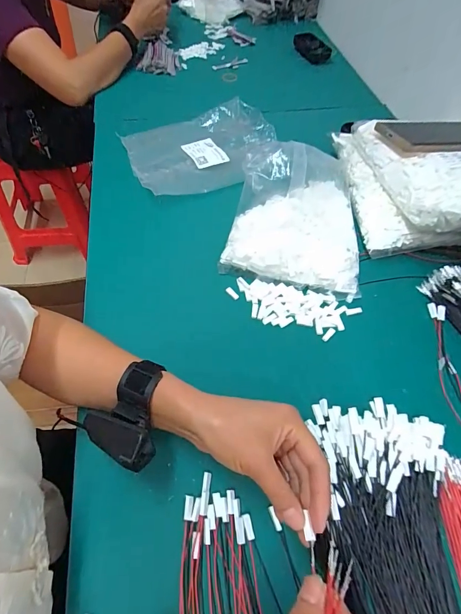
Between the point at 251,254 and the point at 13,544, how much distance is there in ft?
1.229

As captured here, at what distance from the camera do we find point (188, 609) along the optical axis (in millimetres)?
293

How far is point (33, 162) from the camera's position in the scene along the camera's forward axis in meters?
0.910

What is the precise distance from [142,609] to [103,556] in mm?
53

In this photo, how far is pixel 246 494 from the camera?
1.128 feet

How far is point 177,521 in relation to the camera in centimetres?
32.6

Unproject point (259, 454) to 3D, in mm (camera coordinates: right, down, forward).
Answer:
(18, 112, 279)

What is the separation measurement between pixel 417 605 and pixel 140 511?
9.44 inches

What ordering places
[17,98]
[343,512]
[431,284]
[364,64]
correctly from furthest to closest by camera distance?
1. [364,64]
2. [17,98]
3. [431,284]
4. [343,512]

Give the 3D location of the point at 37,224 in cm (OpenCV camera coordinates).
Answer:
(-72.5, -30.7, 114.5)

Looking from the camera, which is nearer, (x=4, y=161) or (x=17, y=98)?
(x=17, y=98)

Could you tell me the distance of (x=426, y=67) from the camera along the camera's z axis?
4.604 feet

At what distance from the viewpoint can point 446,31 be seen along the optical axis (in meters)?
1.294

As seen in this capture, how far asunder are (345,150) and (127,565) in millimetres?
627

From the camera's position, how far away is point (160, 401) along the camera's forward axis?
305 millimetres

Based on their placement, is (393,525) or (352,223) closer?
(393,525)

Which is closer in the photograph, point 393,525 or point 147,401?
point 147,401

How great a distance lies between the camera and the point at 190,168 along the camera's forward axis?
0.566 m

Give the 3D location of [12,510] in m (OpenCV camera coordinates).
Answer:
(-0.164, 0.150, 0.239)

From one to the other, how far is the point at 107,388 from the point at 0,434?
9.8 centimetres

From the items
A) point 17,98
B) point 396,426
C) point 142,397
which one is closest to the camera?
point 142,397

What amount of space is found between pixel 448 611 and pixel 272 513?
0.149m

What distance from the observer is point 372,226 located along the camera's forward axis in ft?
1.711
